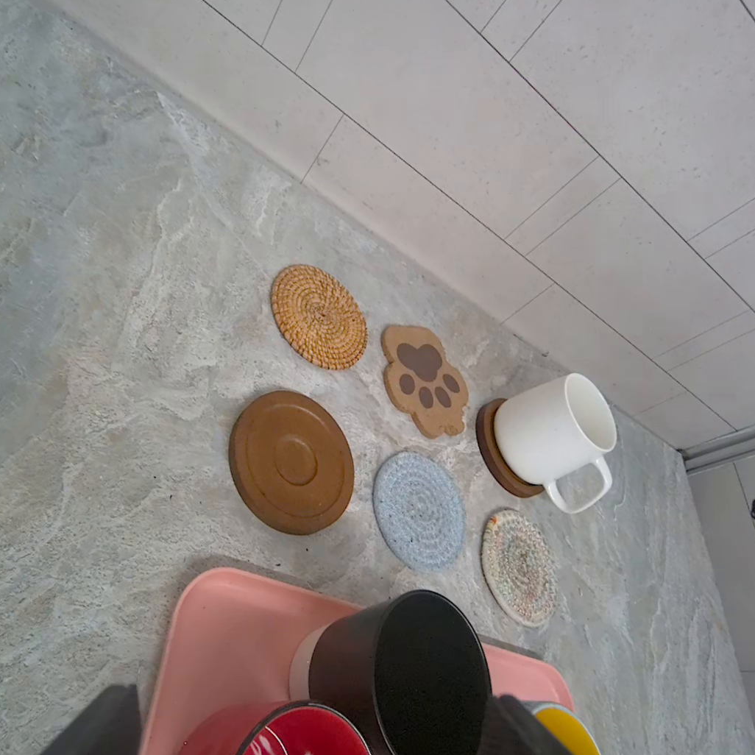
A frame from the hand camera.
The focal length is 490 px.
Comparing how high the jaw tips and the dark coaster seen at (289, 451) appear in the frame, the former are lower.
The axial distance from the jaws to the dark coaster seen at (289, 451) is 28.2 centimeters.
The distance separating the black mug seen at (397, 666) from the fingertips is 25.4 centimeters.
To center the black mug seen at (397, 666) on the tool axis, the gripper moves 5.8 centimeters right and 18.8 centimeters down.
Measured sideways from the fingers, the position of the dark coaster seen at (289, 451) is 1.5 centimeters left.
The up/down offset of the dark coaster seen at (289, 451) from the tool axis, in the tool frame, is 10.6 centimeters down.
